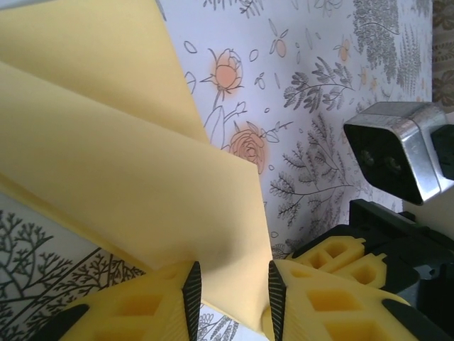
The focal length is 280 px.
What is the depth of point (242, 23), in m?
0.127
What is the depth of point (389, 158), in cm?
12.4
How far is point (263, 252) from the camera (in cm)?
13.2
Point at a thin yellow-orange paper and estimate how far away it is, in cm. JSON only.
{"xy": [103, 153], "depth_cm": 7.8}
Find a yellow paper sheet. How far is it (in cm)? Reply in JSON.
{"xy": [149, 191], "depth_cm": 8.9}
